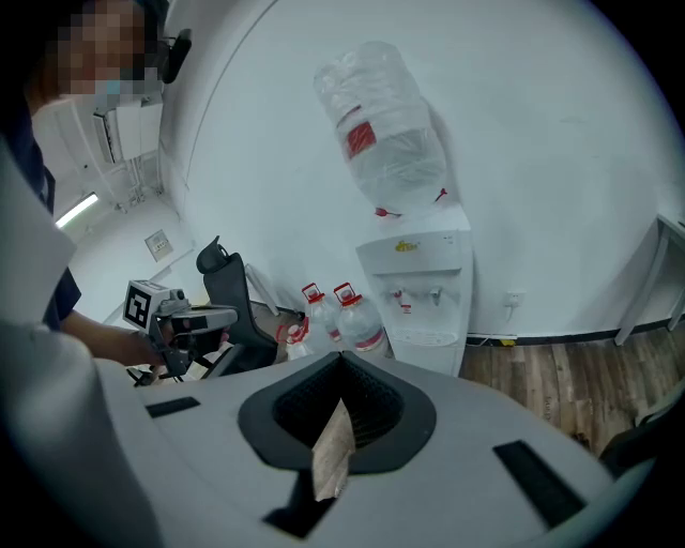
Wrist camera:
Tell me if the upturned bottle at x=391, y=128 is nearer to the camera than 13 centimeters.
No.
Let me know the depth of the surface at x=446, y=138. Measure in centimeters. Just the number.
38
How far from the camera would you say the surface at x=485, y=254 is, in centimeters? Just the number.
52
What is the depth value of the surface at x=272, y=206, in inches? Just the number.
38
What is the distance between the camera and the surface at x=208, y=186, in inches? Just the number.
48
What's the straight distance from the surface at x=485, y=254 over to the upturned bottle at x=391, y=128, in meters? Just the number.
0.58
